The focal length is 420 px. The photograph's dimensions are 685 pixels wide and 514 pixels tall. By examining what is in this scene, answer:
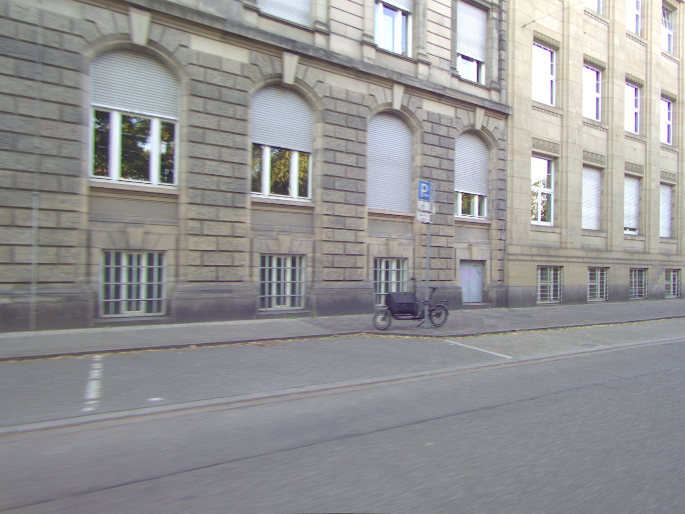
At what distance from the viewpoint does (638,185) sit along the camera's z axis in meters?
20.0

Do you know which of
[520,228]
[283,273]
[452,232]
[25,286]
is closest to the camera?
[25,286]

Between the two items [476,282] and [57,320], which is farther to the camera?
[476,282]

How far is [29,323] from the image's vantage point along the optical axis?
806 cm

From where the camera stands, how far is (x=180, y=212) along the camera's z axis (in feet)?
31.9

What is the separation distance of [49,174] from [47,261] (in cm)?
166

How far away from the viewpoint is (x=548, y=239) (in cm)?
1662

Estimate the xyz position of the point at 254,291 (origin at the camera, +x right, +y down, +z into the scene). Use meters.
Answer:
(-2.17, 0.81, 10.39)

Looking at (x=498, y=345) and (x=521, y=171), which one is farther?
(x=521, y=171)

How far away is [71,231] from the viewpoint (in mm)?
8545

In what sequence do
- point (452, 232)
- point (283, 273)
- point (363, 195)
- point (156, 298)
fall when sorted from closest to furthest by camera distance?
point (156, 298)
point (363, 195)
point (283, 273)
point (452, 232)

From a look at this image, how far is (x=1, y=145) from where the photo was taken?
7.95 m

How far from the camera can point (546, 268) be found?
650 inches

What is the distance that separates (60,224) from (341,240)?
650 centimetres

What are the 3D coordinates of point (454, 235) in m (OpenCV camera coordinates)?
(3.81, -0.69, 14.29)

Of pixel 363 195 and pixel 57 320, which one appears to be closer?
pixel 57 320

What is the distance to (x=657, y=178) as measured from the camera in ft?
69.4

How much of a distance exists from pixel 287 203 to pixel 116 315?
15.6 ft

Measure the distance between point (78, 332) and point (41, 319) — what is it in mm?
871

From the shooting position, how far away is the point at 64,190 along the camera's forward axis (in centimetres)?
849

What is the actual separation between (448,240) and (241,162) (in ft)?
23.3

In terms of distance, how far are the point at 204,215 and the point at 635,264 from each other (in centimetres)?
1977

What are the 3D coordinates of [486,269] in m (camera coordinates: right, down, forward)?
(5.10, 0.43, 14.96)
